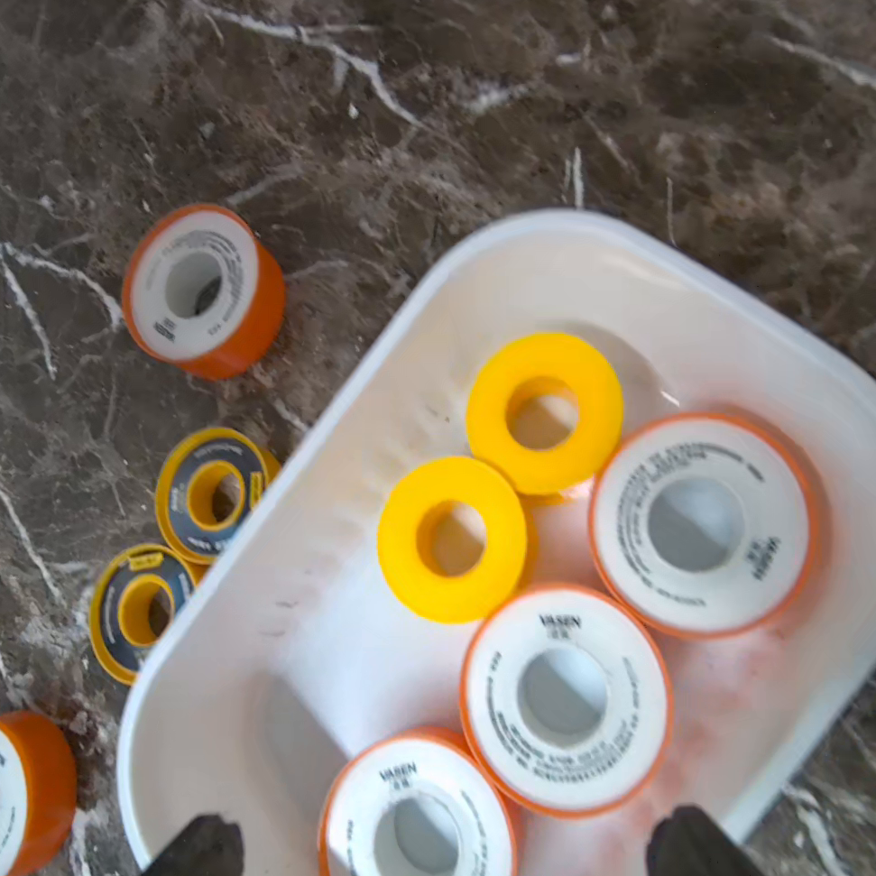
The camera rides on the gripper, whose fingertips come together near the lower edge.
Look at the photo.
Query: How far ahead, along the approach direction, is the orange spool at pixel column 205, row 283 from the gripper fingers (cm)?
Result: 24.3 centimetres
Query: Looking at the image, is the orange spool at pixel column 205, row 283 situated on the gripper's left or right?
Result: Left
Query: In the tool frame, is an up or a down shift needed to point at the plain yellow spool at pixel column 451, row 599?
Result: Down
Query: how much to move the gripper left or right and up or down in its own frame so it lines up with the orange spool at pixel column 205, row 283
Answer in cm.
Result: Left: 11.9 centimetres, then up: 4.2 centimetres
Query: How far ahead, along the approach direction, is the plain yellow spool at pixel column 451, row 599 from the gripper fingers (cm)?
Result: 12.1 centimetres
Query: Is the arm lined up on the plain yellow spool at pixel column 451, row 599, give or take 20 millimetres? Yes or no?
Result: No
